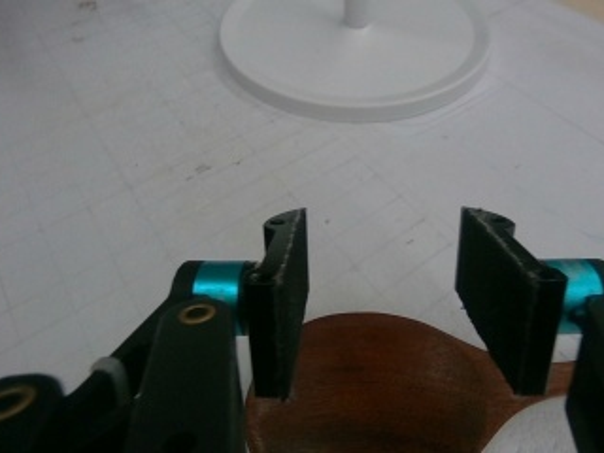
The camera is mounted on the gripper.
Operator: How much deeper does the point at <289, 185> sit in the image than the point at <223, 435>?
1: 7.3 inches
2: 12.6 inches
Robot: 1
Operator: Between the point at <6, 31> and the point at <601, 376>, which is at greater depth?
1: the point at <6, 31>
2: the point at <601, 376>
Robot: 1
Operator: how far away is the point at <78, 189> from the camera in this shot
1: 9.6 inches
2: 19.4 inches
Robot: 1
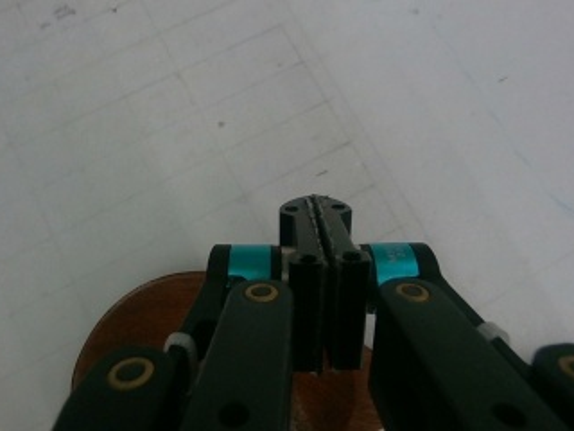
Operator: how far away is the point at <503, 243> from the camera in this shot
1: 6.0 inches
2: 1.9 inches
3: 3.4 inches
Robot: 1
